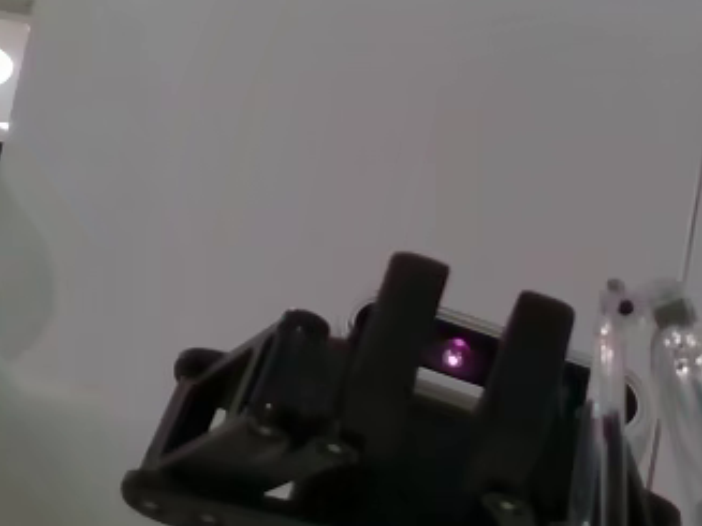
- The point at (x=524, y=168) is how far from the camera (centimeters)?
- The camera is 75.2 centimeters from the point at (x=524, y=168).
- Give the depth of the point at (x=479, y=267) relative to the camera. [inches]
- Somewhere near 29.5 inches.
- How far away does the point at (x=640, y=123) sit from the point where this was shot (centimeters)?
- The camera is 74.8 centimeters from the point at (x=640, y=123).
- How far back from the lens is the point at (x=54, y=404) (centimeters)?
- It's 44.8 centimeters away.
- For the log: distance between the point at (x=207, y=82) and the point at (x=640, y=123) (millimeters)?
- Just about 255 millimeters.
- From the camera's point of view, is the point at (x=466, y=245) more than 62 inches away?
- no
